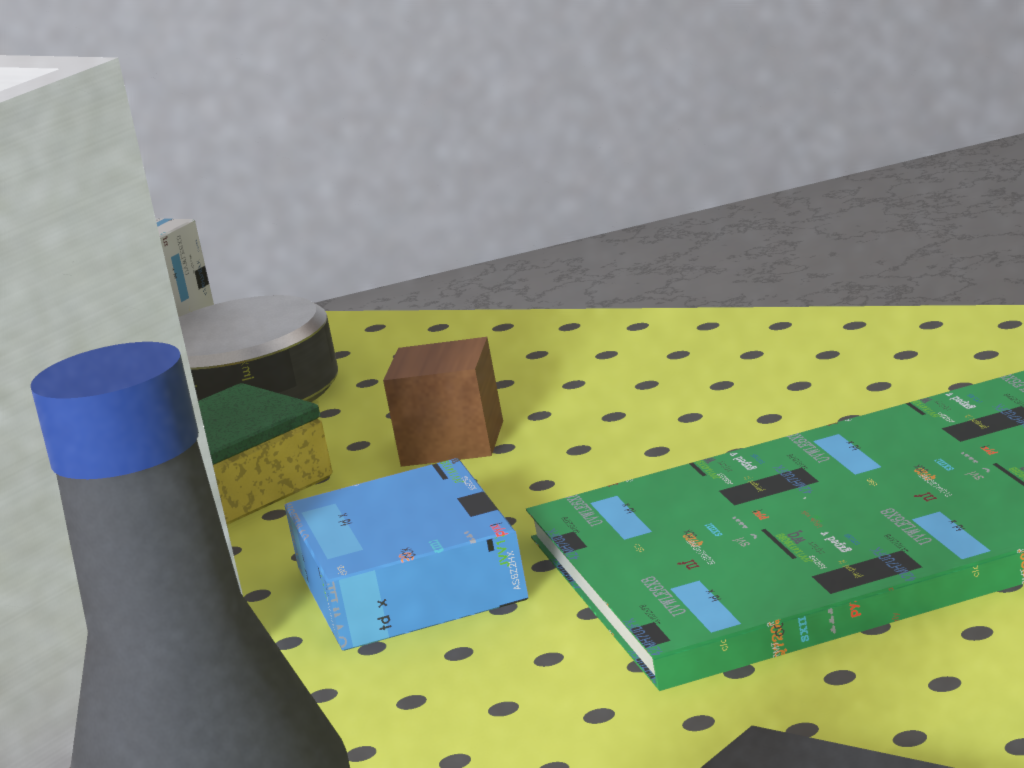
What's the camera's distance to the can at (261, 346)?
Seen from the camera, the can at (261, 346) lies at a depth of 115.2 cm.
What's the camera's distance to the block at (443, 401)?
Seen from the camera, the block at (443, 401) lies at a depth of 106.7 cm.
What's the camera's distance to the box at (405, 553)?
Seen from the camera, the box at (405, 553) lies at a depth of 92.2 cm.
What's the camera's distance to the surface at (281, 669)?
Seen from the camera, the surface at (281, 669) lies at a depth of 53.3 cm.
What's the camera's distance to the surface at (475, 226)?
Seen from the camera, the surface at (475, 226) lies at a depth of 425.7 cm.
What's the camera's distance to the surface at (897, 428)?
Seen from the camera, the surface at (897, 428) lies at a depth of 99.2 cm.
